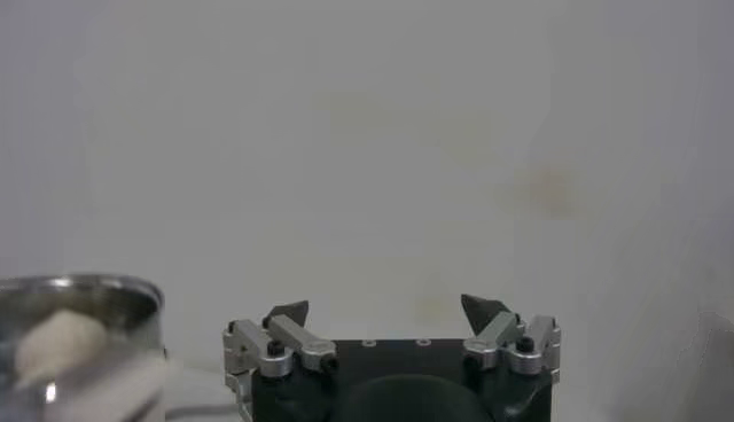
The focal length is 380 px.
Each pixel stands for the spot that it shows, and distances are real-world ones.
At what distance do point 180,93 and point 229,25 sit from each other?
0.116 m

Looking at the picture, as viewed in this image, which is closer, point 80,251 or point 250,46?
point 250,46

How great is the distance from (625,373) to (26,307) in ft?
2.426

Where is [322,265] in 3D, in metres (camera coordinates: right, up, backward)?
(-0.066, -0.066, -0.530)

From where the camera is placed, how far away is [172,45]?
1.665 ft

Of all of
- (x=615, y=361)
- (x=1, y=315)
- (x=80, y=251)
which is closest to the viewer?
(x=1, y=315)

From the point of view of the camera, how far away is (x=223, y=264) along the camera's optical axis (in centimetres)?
56.2

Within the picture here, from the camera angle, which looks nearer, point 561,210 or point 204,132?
point 561,210

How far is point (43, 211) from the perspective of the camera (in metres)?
0.610

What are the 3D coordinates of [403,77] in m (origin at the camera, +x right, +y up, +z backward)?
(0.040, 0.171, -0.459)

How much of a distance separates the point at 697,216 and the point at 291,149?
0.503m

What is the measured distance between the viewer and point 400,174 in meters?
0.484

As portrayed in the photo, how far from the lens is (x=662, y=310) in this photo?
468 mm

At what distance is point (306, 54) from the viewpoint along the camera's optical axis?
475 mm

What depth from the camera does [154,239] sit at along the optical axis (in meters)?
0.578

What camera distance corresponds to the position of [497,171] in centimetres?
46.3

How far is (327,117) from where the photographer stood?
48.6cm

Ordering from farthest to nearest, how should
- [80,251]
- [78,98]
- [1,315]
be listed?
[80,251] → [78,98] → [1,315]

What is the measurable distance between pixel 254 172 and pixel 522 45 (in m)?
0.373

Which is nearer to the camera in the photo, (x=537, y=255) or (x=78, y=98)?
(x=537, y=255)

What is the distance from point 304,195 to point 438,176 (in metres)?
0.181

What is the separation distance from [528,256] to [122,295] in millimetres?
483

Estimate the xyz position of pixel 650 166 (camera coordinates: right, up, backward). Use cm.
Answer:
(32.8, 6.0, -43.7)
